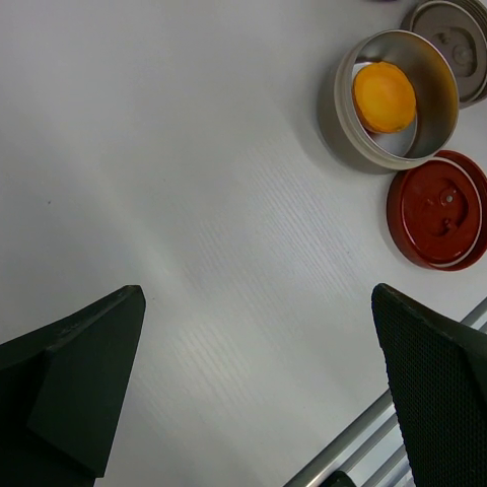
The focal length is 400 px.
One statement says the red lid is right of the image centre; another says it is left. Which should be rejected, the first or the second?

the second

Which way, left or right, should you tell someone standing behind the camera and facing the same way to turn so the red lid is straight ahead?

right

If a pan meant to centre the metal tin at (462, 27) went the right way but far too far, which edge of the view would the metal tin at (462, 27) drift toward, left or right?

left

